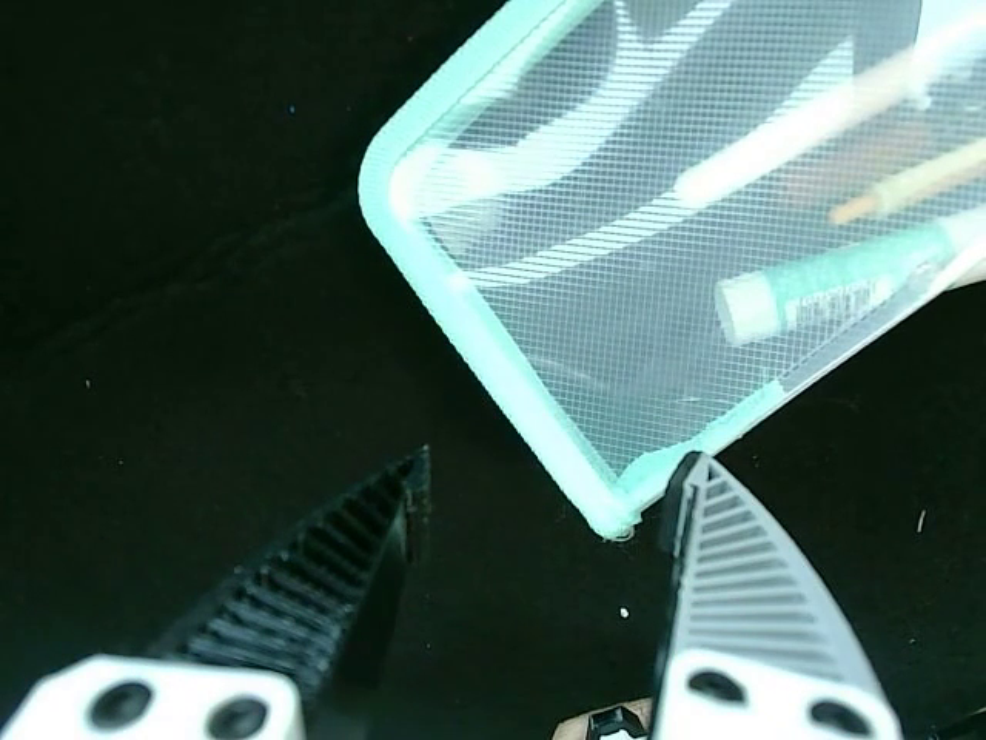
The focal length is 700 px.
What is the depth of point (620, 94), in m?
0.187
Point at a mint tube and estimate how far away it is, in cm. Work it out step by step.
Position in the image: (829, 285)
Edges: (847, 248), (865, 311)
Span in pixels = sqrt((865 - 847)^2 + (311 - 248)^2) = 66 px
Real span: about 1.9 cm
Depth = focal length * real span / span in pixels = 700 * 1.9 / 66 = 20.2 cm
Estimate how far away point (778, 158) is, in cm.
18.9
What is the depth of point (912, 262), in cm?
19.3
